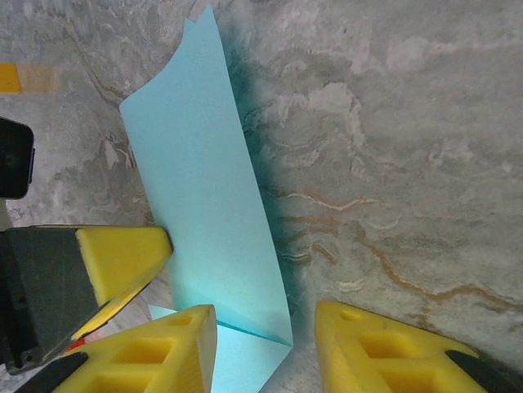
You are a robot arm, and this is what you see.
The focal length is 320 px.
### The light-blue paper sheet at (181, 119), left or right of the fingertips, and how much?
left: 3.2 centimeters

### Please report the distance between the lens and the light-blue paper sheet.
12.2 centimeters

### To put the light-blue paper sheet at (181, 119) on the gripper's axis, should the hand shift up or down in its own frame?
up

